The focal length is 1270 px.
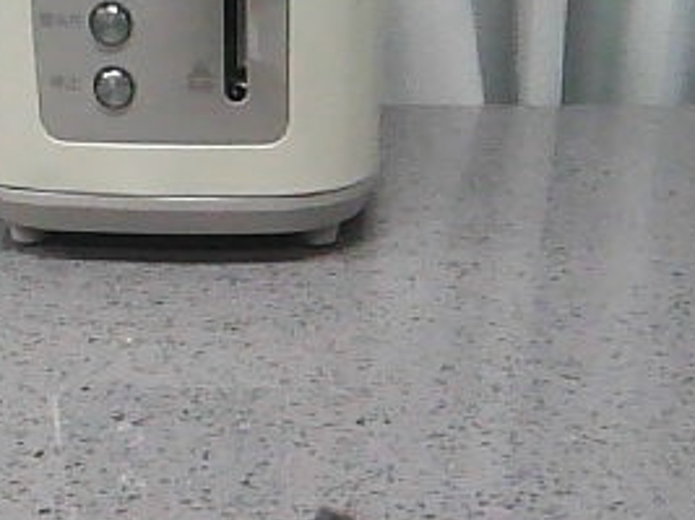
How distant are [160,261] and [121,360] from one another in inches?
3.38

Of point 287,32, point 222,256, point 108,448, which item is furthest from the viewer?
point 222,256

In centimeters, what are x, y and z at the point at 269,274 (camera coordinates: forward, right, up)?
(44.2, -2.7, -0.5)

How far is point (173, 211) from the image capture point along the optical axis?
1.432 ft

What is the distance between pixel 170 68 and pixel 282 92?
0.038 metres

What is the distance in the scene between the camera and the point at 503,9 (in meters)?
0.693

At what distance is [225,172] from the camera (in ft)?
1.419

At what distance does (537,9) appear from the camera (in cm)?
68.4

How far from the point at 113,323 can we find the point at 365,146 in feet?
0.377

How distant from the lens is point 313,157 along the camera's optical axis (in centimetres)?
43.8

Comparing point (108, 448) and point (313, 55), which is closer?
point (108, 448)

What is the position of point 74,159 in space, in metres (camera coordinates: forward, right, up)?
(0.430, -0.092, 0.034)

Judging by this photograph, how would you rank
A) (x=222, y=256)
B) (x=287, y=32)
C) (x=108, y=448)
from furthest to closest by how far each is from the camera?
1. (x=222, y=256)
2. (x=287, y=32)
3. (x=108, y=448)

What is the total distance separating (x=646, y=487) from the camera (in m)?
0.311

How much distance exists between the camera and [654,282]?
0.445 metres

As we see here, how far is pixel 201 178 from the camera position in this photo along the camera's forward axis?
43.3 cm

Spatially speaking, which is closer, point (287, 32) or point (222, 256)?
point (287, 32)

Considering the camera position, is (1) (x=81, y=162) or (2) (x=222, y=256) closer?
(1) (x=81, y=162)

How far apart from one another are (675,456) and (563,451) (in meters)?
0.028

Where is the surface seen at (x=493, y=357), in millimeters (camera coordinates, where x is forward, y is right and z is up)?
(381, 43, -29)

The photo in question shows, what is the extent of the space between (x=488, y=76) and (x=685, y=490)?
42.2 cm

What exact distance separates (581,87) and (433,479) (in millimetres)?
449

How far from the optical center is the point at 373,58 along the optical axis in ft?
1.471
